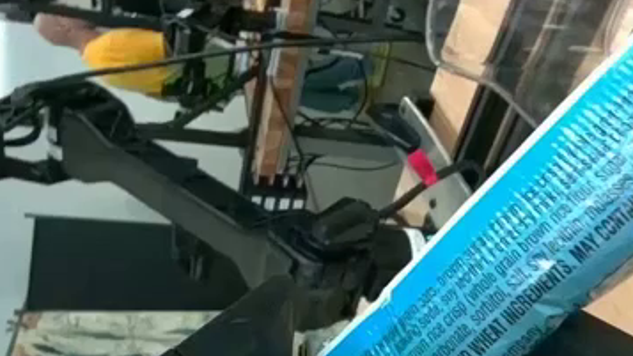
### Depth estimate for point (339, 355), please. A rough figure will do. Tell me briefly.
Approximately 9 cm.

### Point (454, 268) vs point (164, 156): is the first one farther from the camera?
No.

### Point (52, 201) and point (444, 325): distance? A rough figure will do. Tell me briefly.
It's about 368 cm.

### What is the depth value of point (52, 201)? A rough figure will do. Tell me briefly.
Depth: 341 cm.

